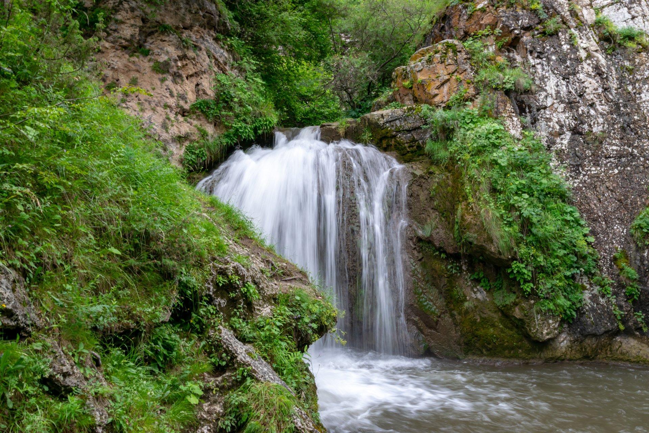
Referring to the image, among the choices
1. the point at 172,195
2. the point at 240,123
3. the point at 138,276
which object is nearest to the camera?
the point at 138,276

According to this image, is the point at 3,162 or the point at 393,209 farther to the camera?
the point at 393,209

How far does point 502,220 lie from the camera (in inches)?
271

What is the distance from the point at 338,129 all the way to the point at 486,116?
332 centimetres

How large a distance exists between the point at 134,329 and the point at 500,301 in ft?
19.8

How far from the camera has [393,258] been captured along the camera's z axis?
741 centimetres

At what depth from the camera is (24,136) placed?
2.95 meters

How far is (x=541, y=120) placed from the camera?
826 cm

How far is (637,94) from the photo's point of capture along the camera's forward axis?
820 centimetres

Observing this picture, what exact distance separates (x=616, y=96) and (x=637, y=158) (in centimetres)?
148

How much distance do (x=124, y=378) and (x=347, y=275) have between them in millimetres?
5042

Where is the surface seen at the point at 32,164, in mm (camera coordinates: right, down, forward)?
(-2053, -364, 2748)

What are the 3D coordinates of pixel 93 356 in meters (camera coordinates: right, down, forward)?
(-1.46, 0.89, 2.48)

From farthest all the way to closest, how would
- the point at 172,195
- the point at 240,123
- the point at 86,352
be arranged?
the point at 240,123, the point at 172,195, the point at 86,352

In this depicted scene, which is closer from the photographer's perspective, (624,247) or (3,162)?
(3,162)

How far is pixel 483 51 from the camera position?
9.11 metres

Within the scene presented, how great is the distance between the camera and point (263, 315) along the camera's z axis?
3.82 m

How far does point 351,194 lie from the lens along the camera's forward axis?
7.82 metres

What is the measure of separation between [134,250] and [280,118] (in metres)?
9.21

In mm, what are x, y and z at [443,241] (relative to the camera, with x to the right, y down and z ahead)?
(2221, 458, 7312)

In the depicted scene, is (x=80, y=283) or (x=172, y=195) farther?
(x=172, y=195)

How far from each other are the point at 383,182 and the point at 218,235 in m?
4.45

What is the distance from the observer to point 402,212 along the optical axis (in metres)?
7.71
